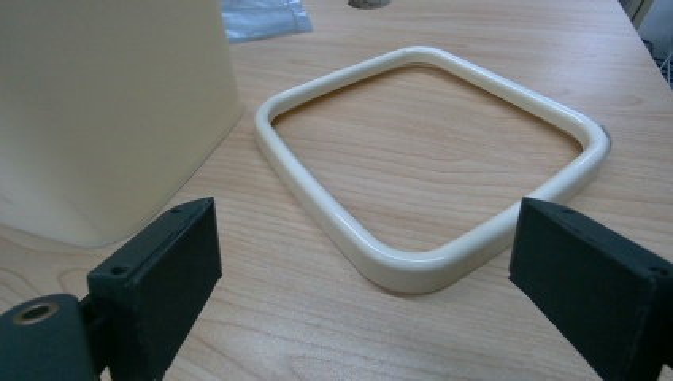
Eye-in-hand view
I'd like the distance from the camera to the bin wall near 111,102. Report lengths in cm. -> 14.6 centimeters, roughly.
Report the depth value at the spot at pixel 70,181. Report lengths in cm. -> Close to 14.2 centimeters.
The spot at pixel 326,216 is how far from the camera? Report lengths in cm. -> Estimated at 16.0 centimeters.
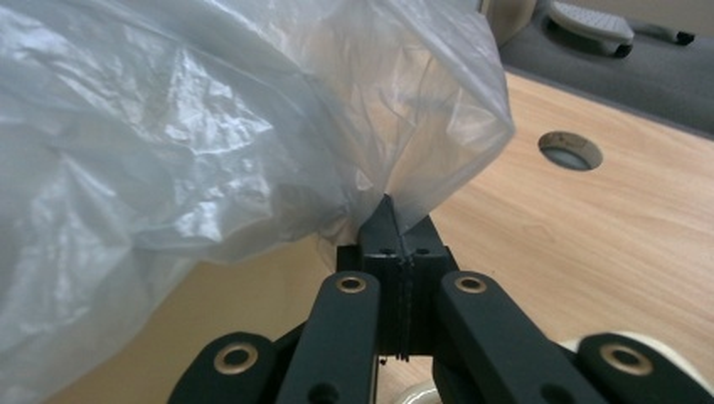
I'd like the distance from the camera to the bag near 209,143. Report lengths in cm. -> 9.3 centimeters, roughly.
Report the depth value at the spot at pixel 539,255. Report lengths in cm. -> Close to 23.3 centimeters.
The spot at pixel 666,287 is how far from the camera? Report lengths in cm. -> Estimated at 21.7 centimeters.
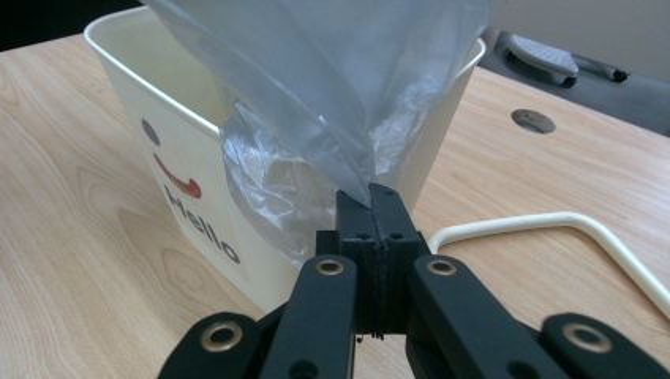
I'd like the distance from the camera to the spot at pixel 508,153. Report lengths in cm. -> 35.2 centimeters, roughly.
Report the depth value at the spot at pixel 389,349. Report lengths in cm. -> Close to 20.8 centimeters.
The spot at pixel 604,207 is how far from the camera? Report lengths in cm. -> Estimated at 30.6 centimeters.
